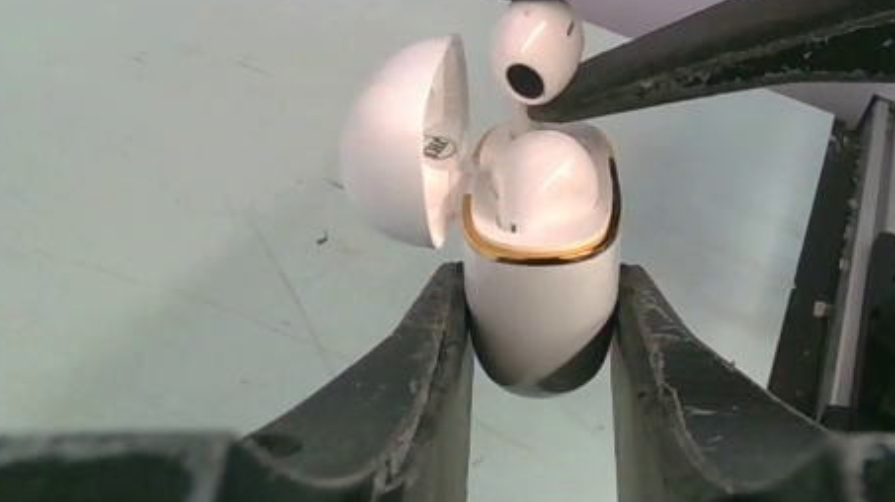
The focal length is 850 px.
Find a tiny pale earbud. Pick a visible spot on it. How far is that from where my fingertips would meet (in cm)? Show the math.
Where the fingertips would meet: pixel (551, 281), depth ≈ 14.9 cm
Tiny pale earbud: pixel (538, 30), depth ≈ 12.8 cm
Ahead = object depth - fingertip depth = 12.8 - 14.9 = -2.1 cm
Right of the fingertips ≈ -0.2 cm
Down from the fingertips ≈ -4.0 cm
Straight-line distance = sqrt(ahead^2 + right^2 + down^2) = sqrt((-2.1)^2 + (-0.2)^2 + (-4.0)^2) = 4.5 cm
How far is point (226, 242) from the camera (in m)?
0.448
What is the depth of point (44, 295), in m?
0.396
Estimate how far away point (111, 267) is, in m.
0.417
